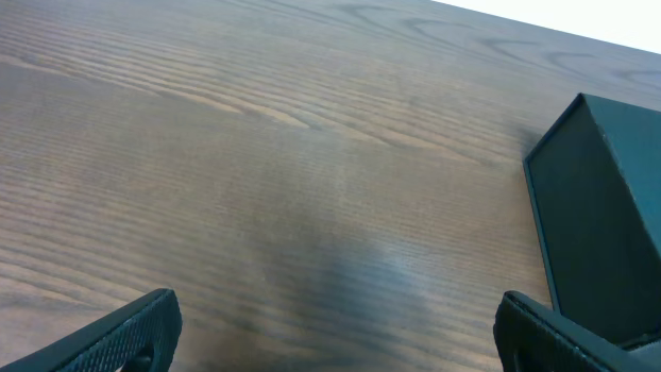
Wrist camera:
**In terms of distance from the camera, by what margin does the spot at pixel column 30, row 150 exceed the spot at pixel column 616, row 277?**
2.3 in

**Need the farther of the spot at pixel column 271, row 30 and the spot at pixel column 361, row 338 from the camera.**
the spot at pixel column 271, row 30

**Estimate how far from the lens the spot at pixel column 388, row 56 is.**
16.1 in

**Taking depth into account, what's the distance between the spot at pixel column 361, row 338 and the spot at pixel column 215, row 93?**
9.7 in

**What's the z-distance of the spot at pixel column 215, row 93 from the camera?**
12.7 in

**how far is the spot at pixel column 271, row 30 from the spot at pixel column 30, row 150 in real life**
10.5 in

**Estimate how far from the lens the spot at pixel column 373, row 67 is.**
15.4 in

